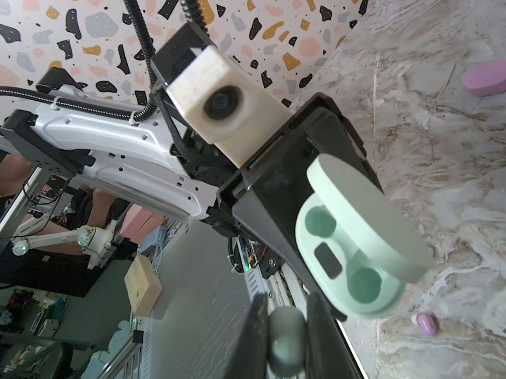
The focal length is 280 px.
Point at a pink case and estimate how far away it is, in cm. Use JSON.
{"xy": [489, 77], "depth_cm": 38.4}
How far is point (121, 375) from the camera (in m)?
0.711
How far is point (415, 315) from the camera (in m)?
0.329
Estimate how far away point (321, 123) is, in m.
0.163
